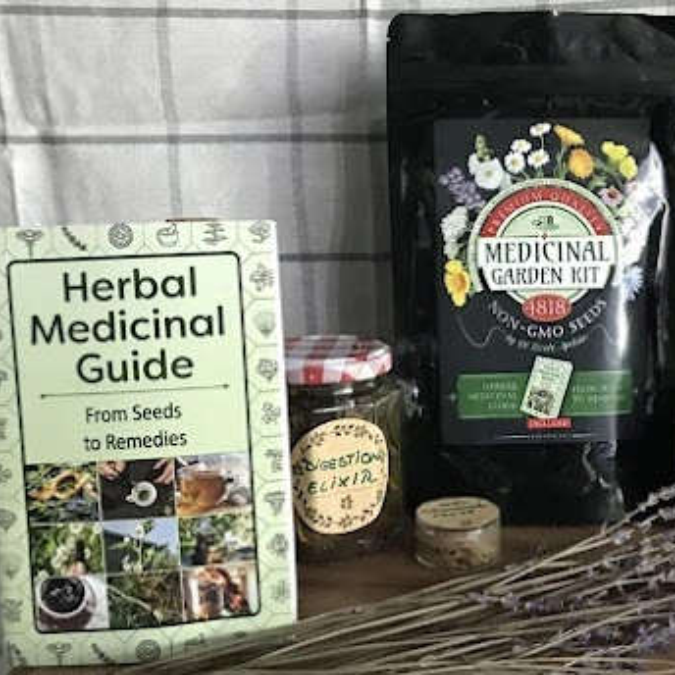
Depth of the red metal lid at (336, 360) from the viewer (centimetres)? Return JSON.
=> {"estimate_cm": 93.2}
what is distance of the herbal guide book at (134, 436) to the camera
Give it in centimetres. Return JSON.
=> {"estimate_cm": 84.2}
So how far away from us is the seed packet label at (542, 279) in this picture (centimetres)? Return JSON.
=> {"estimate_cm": 98.2}
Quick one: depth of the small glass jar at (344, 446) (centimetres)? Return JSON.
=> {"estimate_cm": 93.2}
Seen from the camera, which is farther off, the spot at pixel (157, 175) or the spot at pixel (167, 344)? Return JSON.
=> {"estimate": "spot at pixel (157, 175)"}
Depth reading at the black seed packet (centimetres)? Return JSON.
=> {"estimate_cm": 97.9}
